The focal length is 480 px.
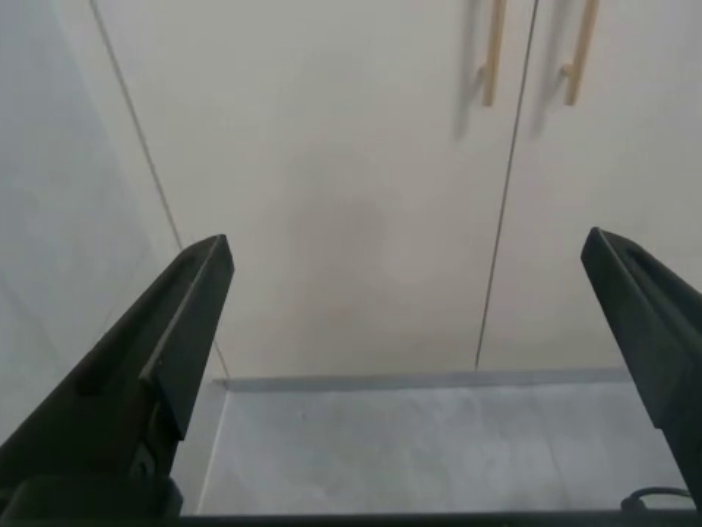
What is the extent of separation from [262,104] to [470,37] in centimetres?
21.7

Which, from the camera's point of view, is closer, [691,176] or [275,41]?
[275,41]

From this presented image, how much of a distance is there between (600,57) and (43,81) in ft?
1.709

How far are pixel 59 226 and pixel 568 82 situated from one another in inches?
19.85

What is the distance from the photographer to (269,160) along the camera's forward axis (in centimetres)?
53.7

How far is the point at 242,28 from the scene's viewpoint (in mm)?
451

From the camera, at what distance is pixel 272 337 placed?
28.37 inches

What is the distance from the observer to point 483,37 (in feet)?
1.479

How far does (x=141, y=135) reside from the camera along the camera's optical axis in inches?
20.52

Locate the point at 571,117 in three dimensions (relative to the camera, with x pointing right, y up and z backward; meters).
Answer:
(0.238, 0.157, -0.500)

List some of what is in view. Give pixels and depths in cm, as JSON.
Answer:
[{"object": "cabinet doors", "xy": [345, 191], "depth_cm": 56.3}]

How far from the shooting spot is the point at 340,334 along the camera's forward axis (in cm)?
71.9

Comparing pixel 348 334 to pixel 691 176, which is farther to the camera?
pixel 348 334

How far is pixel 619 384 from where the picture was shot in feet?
2.811

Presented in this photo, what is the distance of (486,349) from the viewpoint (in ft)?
2.453

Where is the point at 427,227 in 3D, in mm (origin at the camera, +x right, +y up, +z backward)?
(97, 45, -595)

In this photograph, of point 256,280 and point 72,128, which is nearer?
point 72,128

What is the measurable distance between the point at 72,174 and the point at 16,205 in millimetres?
77
